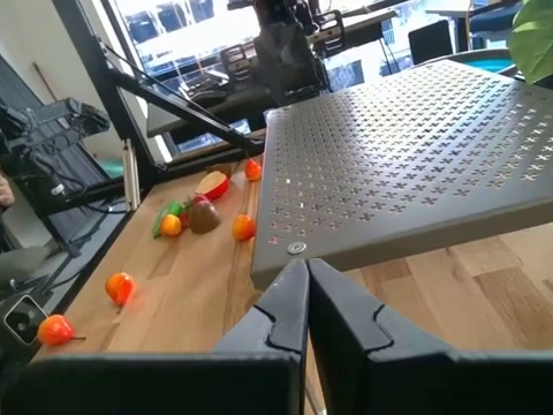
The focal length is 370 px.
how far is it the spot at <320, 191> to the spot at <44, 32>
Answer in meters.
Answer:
3.775 meters
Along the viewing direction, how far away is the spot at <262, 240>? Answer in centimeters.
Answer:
19.5 centimeters
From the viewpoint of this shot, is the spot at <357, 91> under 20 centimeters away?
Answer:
No
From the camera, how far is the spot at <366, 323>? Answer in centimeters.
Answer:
6.7 centimeters
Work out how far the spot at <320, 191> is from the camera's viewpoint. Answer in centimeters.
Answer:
22.7 centimeters
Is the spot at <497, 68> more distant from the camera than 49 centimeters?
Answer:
Yes
